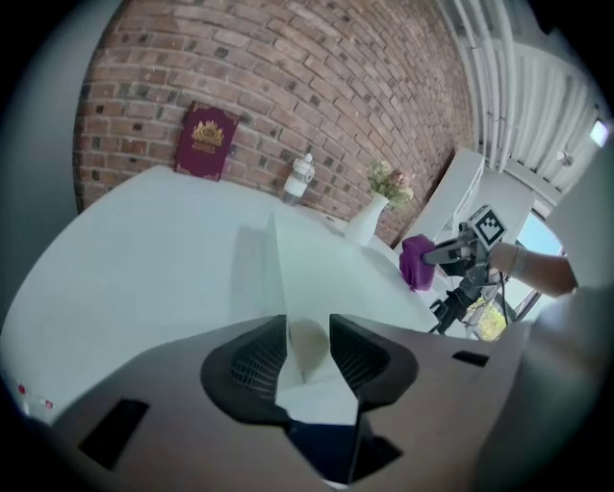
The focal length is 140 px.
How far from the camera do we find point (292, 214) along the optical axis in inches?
19.88

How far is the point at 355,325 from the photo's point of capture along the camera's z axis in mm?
78

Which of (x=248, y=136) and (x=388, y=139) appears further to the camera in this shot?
(x=388, y=139)

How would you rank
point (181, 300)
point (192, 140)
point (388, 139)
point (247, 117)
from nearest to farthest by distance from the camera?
point (181, 300)
point (192, 140)
point (247, 117)
point (388, 139)

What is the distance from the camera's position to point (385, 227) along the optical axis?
3.763 ft

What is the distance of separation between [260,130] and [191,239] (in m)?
0.456

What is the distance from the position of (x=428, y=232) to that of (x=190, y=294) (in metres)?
1.571

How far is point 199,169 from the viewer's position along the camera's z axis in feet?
1.220

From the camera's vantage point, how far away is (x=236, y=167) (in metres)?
0.463

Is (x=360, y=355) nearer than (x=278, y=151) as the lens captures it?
Yes

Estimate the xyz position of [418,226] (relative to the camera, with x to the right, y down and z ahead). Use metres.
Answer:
(1.044, -0.181, 1.169)

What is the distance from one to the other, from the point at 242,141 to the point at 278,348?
58.3 centimetres

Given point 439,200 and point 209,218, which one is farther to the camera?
point 439,200

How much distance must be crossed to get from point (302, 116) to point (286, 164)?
0.194 metres

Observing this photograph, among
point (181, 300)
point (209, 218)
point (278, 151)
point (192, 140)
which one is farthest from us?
point (278, 151)

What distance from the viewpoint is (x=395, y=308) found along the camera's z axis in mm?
162

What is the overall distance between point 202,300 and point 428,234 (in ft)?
5.098

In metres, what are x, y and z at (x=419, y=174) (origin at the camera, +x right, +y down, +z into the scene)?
(0.884, -0.562, 0.912)

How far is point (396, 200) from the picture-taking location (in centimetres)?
44.4

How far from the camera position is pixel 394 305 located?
16.7 centimetres

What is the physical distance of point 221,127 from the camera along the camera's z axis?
32.9 centimetres

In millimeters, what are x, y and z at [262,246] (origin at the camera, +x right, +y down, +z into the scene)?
(-85, 0, 270)

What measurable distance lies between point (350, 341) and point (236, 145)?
23.48 inches
